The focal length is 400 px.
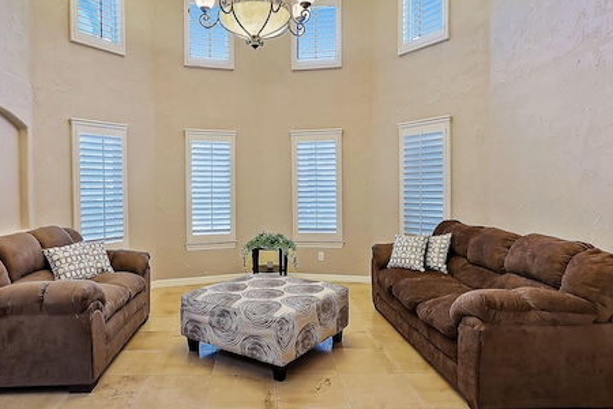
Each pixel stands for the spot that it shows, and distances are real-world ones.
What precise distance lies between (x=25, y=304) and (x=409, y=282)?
326 cm

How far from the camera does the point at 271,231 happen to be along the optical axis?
610cm

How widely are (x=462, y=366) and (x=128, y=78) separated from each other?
4966 millimetres

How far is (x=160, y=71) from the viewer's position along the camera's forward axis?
545 centimetres

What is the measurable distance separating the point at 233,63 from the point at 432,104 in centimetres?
285

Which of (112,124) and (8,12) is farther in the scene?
(112,124)

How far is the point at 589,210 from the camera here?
3.52m

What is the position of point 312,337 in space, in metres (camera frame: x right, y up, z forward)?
(0.04, -1.08, 3.35)

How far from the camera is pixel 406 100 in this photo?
5.56 metres

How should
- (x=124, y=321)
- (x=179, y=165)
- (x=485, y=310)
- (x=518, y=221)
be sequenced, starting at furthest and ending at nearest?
(x=179, y=165) → (x=518, y=221) → (x=124, y=321) → (x=485, y=310)

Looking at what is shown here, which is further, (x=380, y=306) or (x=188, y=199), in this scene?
(x=188, y=199)

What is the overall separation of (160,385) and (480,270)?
9.93 ft

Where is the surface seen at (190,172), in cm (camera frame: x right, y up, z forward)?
(-170, 47, 567)

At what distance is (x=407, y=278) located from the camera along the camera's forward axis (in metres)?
4.18

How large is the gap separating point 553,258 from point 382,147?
303 centimetres

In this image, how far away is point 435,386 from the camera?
3159 mm

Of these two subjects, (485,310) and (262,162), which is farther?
(262,162)

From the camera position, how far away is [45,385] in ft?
9.12

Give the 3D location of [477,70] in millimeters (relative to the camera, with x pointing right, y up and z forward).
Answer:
(1962, 1568, 4833)

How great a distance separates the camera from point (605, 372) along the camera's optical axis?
280 cm

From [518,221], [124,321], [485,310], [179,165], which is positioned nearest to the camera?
[485,310]

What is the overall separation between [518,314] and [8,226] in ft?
15.0

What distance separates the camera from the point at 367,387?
10.2ft
